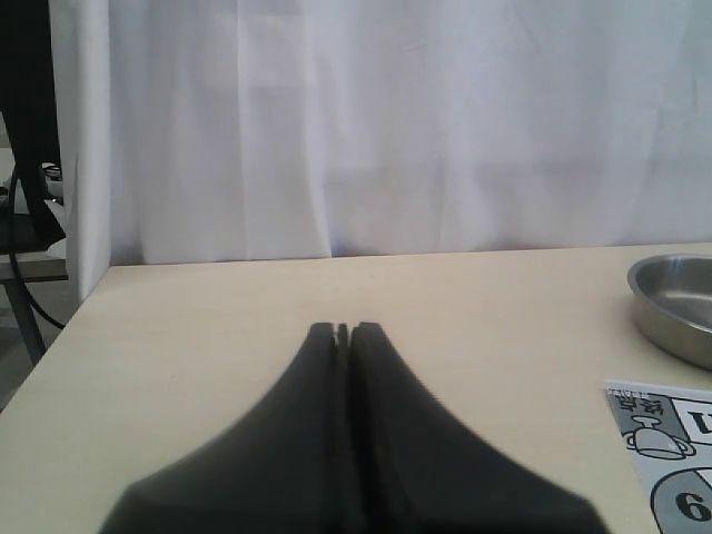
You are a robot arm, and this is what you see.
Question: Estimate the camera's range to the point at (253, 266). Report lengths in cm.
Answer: 69.7 cm

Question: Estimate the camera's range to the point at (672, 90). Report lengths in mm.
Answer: 645 mm

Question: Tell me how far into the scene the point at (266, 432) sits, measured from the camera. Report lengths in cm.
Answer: 7.2 cm

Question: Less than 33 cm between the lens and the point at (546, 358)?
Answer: nope

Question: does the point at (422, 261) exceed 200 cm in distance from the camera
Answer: nope

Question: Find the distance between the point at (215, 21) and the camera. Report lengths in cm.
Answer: 59.4 cm

